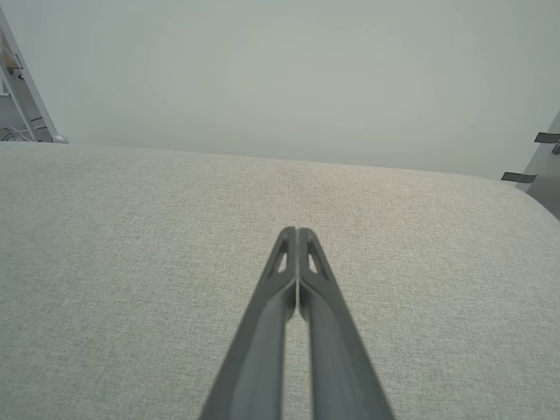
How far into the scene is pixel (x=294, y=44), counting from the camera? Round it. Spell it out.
fifty-three centimetres
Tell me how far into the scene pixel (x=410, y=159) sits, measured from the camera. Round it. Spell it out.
sixty-one centimetres
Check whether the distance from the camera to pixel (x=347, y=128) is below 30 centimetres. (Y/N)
N
